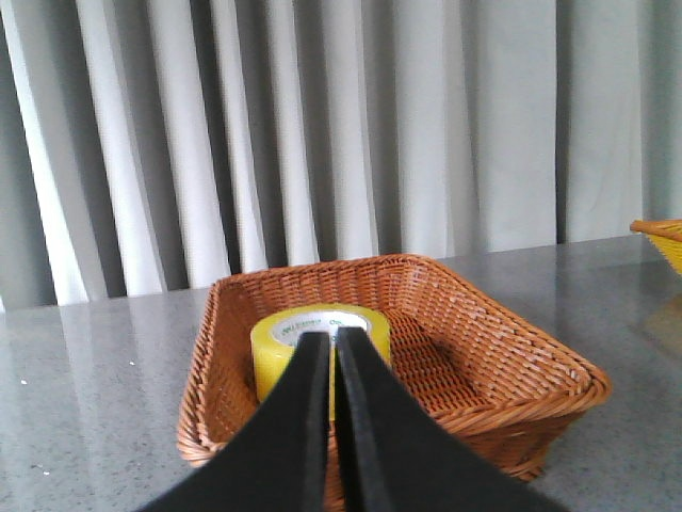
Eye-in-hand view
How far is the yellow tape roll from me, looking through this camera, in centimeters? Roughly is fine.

Around 40 cm.

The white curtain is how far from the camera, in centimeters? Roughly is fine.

Around 74 cm.

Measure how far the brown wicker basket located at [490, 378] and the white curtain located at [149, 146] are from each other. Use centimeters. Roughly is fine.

Around 56 cm.

